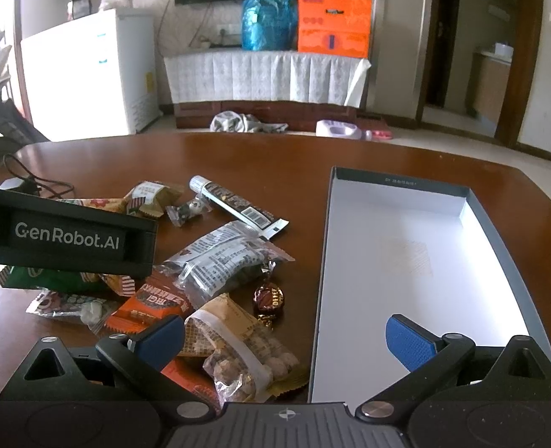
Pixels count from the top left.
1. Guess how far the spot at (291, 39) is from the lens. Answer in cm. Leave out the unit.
164
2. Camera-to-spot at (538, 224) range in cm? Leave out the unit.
36
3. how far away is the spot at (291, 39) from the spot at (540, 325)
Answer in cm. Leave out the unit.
188
